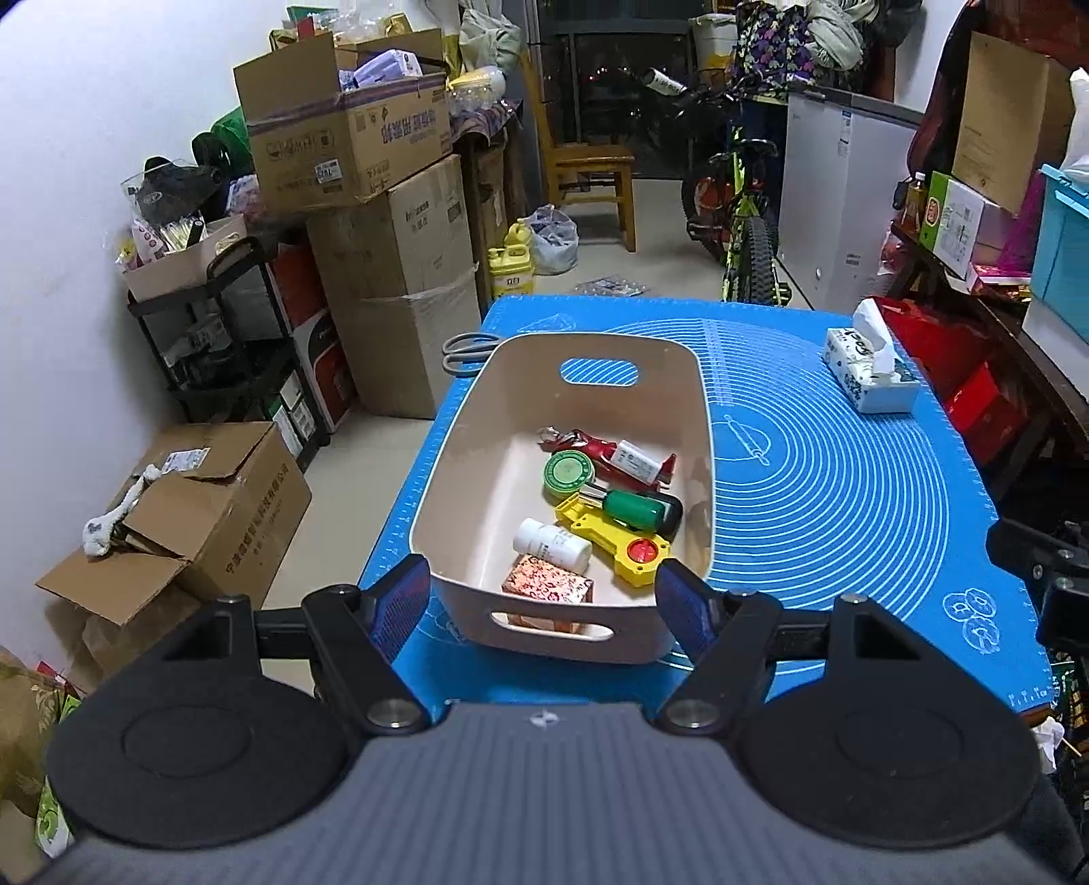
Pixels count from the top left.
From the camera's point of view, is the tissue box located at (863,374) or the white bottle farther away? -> The tissue box
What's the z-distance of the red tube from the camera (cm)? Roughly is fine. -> 52 centimetres
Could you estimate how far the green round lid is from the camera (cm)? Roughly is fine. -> 50 centimetres
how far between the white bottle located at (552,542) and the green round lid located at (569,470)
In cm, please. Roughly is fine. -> 10 centimetres
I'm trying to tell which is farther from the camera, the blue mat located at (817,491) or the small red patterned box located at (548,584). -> The blue mat
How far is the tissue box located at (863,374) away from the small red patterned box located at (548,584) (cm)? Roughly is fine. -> 48 centimetres
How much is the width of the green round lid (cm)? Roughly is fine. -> 5 centimetres
